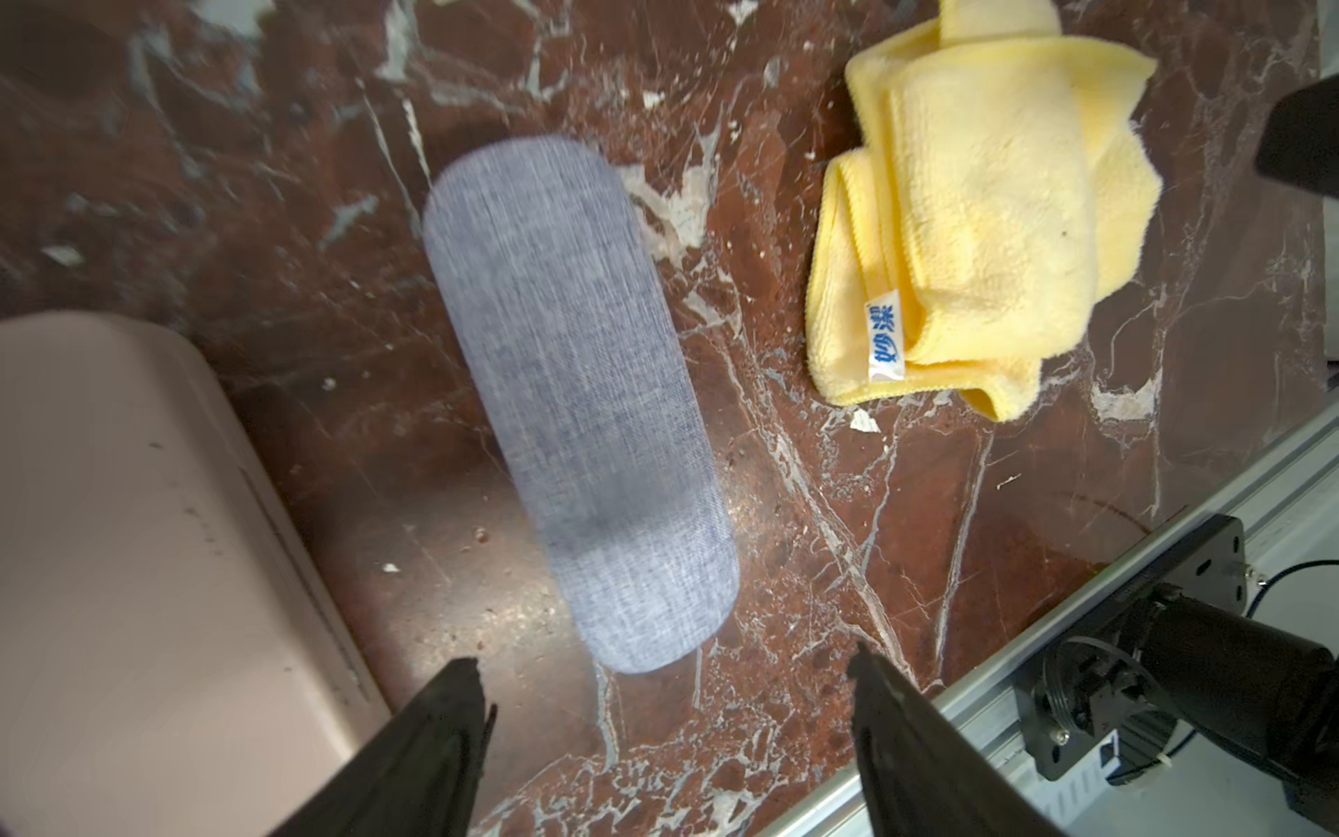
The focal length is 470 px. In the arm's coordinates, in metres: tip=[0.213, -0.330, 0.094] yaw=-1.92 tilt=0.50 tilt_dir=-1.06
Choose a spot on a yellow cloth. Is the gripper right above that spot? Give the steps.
Yellow cloth: pixel (987, 207)
Where the gripper would land: (611, 576)
Gap right in the picture ≈ 0.129 m
Gap up in the picture ≈ 0.111 m
Picture right, in the arm's axes = (cos(yaw), sin(yaw)) = (cos(-1.92), sin(-1.92)) = (-0.342, -0.940)
Picture up, in the arm's axes = (-sin(yaw), cos(yaw)) = (0.940, -0.342)
Move = gap right × picture right + gap up × picture up = 0.129 × (-0.342, -0.940) + 0.111 × (0.940, -0.342) = (0.060, -0.159) m
New position = tip + move = (0.213, -0.330) + (0.060, -0.159) = (0.273, -0.489) m
Length of the move = √(0.060² + (-0.159)²) = 0.170 m
Lined up (within 0.02 m)? 0.170 ≥ 0.02, so no
